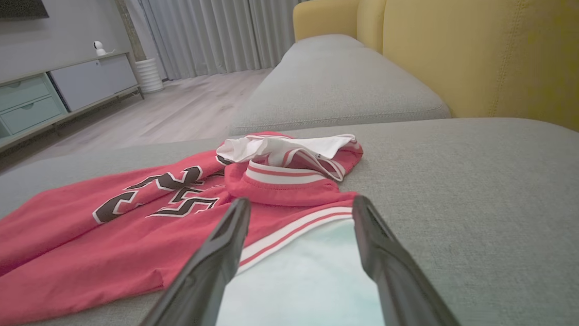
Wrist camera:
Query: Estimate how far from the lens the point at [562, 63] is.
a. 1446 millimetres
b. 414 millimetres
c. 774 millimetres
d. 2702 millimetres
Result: b. 414 millimetres
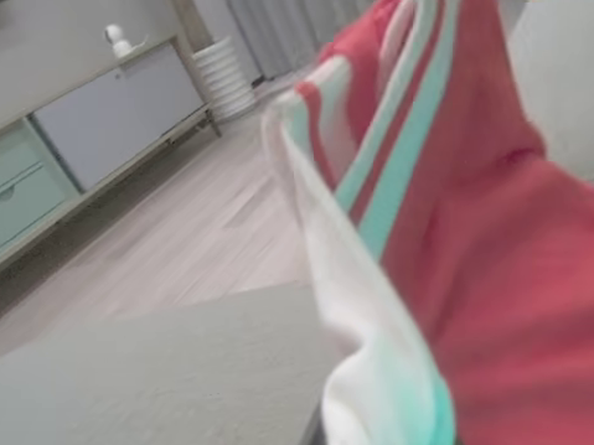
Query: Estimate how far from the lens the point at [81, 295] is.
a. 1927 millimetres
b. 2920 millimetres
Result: a. 1927 millimetres
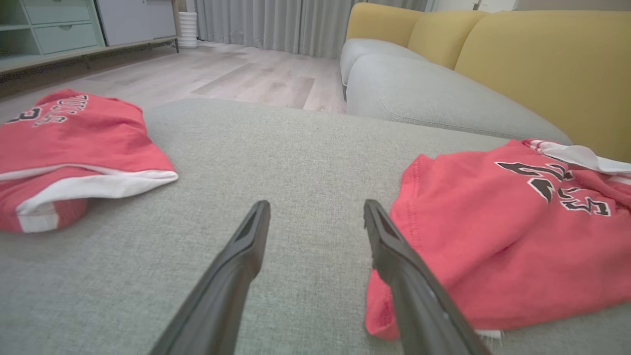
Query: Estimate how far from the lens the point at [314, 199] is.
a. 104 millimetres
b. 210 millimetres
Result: b. 210 millimetres
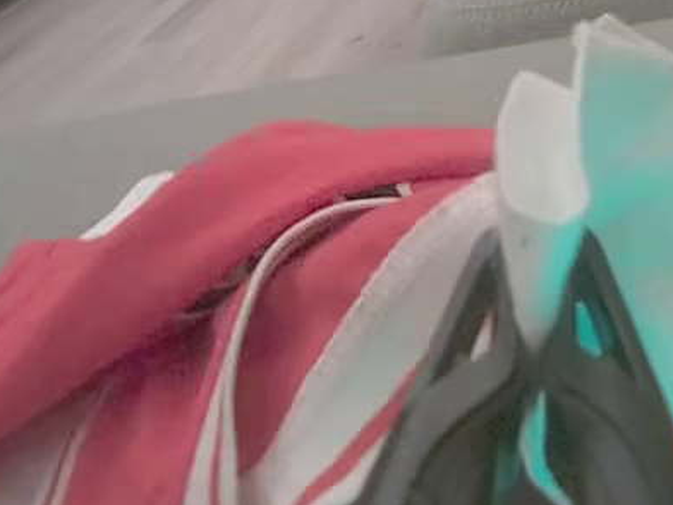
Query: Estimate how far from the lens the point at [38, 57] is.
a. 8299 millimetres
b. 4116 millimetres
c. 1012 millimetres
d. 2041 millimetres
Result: d. 2041 millimetres
